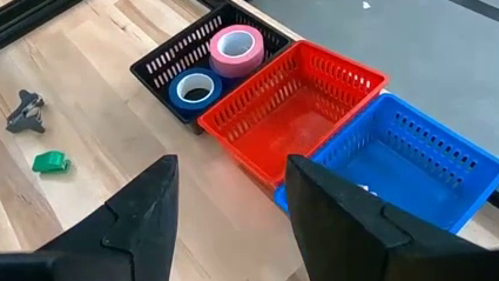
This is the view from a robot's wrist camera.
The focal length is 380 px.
Measured against the red basket near (x=291, y=105), the black basket near (x=182, y=54) falls to the left in the image.
The way the black basket near (x=182, y=54) must go, vertically in the frame, to land at the red basket near (x=291, y=105) is down.
Horizontally in the image, the blue tape roll near (x=197, y=78) is, relative to the red basket near (x=291, y=105), to the left.
Sliding the pink tape roll near (x=236, y=44) over to the red basket near (x=291, y=105) would move it in the image in this vertical direction: down.
